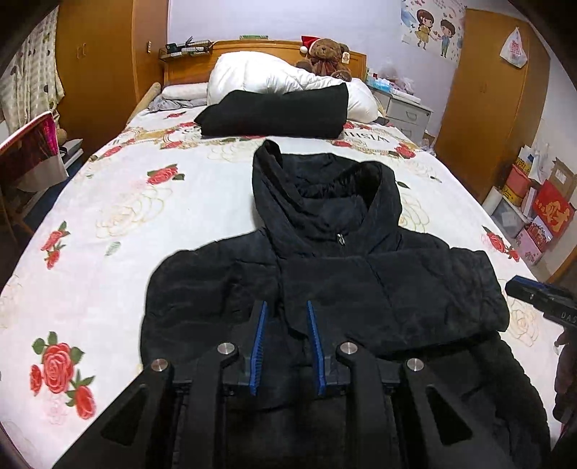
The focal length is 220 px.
distance from camera to the black hooded padded jacket located at (325, 289)?
Answer: 22.2 cm
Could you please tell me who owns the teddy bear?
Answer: I'm sorry, but the photo doesn't show who the teddy bear belongs to.
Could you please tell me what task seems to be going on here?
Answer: It looks like clothing is being folded on a bed.
Need the farther of the rose-print bed located at (126, 202) and the spot at (329, 115) from the camera.
Answer: the spot at (329, 115)
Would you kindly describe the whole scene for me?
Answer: This is a bedroom with a bed covered in a white spread printed with red roses, and a dark padded garment is laid out on it with its sleeves folded in. Two dark gripper fingers with blue tips reach in from the bottom, and part of another dark gripper shows at the right. Behind them are a white duvet, a folded black item, a brown teddy bear in a red hat, wooden doors and a pile of boxes.
